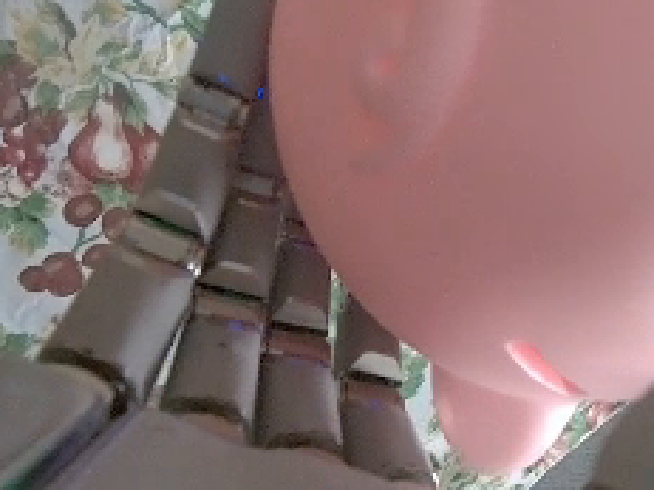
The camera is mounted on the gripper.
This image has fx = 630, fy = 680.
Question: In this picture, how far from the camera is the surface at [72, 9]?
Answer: About 0.59 meters.

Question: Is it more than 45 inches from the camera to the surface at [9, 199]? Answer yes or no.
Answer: No.

